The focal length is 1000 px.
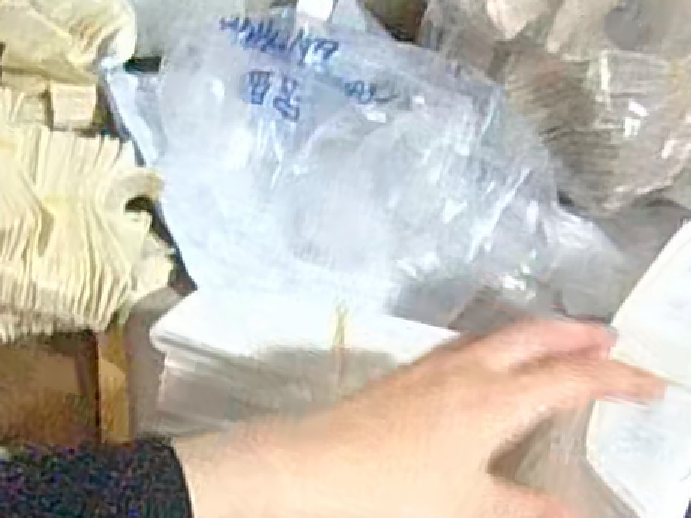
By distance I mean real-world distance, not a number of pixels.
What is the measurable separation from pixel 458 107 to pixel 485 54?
0.14 m

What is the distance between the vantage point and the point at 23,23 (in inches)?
24.39

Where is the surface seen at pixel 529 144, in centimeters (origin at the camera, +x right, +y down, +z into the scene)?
(11.9, -7.4, 66.8)

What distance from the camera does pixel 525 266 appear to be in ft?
2.16

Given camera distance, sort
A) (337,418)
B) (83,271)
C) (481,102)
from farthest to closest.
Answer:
(481,102)
(83,271)
(337,418)

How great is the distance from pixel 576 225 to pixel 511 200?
1.76 inches

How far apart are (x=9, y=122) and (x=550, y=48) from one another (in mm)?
377

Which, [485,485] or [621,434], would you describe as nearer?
[485,485]

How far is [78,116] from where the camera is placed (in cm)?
64.2

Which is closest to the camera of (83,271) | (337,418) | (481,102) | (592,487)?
(337,418)

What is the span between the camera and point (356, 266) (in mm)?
648

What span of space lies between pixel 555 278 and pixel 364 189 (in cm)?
13.5

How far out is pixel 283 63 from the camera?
69.0 centimetres

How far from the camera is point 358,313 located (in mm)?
638

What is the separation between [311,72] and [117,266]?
209mm

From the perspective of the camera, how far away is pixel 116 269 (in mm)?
567

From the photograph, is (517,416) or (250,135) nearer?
(517,416)

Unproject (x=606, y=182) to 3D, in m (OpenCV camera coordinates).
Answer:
(0.170, -0.050, 0.681)

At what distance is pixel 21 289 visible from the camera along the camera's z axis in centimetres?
54.5

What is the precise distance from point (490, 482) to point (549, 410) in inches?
1.35

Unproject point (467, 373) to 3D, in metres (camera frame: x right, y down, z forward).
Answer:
(0.046, 0.043, 0.386)

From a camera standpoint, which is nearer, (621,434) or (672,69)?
(621,434)

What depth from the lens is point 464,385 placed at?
0.38m
